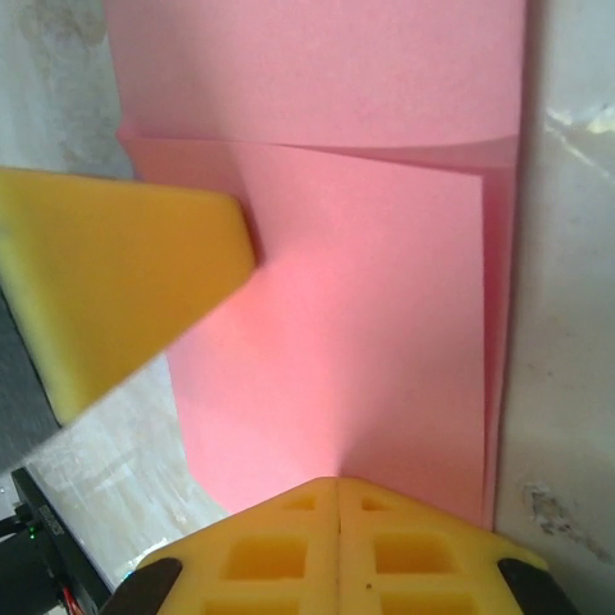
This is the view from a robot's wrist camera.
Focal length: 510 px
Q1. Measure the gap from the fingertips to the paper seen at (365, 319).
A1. roughly 1.5 inches

